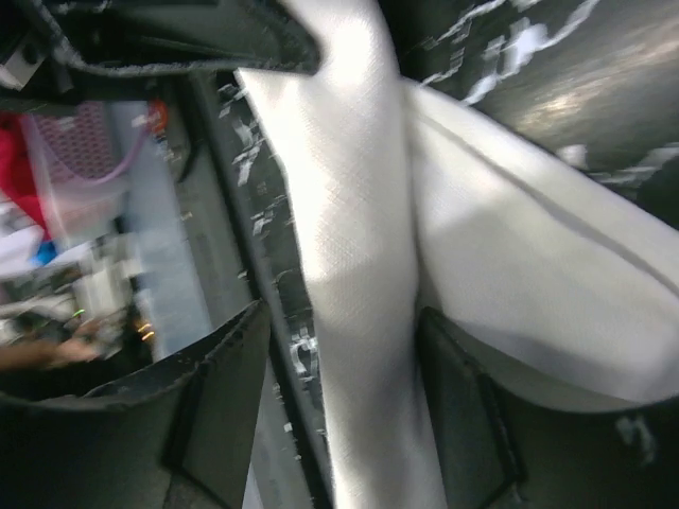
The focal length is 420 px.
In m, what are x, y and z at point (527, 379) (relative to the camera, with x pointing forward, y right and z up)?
(0.081, 0.036, -0.023)

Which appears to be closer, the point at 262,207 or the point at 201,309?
the point at 262,207

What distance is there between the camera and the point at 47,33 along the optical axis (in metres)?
0.12

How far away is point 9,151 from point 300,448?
583 millimetres

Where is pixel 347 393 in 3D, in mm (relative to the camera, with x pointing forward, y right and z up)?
(140, 1, -46)

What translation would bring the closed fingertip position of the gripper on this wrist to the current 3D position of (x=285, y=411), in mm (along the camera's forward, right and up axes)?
(138, -38, -87)

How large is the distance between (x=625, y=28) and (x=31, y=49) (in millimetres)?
164

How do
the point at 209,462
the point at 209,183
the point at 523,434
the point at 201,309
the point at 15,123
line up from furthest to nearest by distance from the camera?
1. the point at 15,123
2. the point at 201,309
3. the point at 209,183
4. the point at 209,462
5. the point at 523,434

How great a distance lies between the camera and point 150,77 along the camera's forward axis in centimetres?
34.5

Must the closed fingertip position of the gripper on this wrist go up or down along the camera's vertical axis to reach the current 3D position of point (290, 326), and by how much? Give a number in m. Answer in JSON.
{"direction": "down", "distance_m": 0.022}

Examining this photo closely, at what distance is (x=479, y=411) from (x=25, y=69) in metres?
0.17

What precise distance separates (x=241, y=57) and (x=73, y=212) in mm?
628

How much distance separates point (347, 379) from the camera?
0.458 ft

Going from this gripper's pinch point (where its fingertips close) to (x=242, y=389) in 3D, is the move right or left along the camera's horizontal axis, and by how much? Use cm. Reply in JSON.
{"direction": "left", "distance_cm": 2.5}

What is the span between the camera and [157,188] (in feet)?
1.54

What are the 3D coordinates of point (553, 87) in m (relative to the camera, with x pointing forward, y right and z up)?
(0.100, 0.051, 0.042)

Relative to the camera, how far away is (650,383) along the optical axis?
0.10 m

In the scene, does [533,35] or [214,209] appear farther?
[214,209]

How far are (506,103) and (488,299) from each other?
0.184ft

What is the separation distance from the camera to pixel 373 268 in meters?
0.13

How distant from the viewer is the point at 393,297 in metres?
0.14

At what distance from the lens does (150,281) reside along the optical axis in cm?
64.3

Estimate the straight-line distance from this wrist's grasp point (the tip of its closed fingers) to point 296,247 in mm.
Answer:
85

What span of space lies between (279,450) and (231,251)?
0.15 m

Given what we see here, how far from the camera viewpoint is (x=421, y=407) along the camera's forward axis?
142 mm

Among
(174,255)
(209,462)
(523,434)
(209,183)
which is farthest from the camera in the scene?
(174,255)

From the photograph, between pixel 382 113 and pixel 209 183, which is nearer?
pixel 382 113
